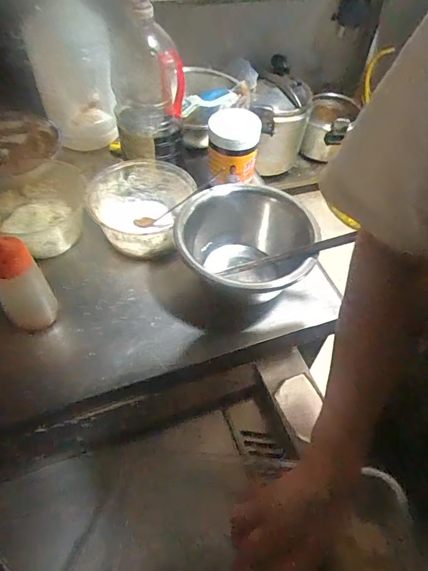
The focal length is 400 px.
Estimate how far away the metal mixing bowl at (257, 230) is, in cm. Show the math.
Endpoints: (173, 237), (320, 237)
True size ≈ 21.0 cm
Size in the image = 320 − 173 = 147 px
Depth = focal length × true size / size in the image = 400 × 21.0 / 147 = 57.1 cm
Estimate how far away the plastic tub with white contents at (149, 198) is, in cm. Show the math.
Endpoints: (86, 190), (196, 190)
True size ≈ 17.4 cm
Size in the image = 196 − 86 = 110 px
Depth = focal length × true size / size in the image = 400 × 17.4 / 110 = 63.3 cm
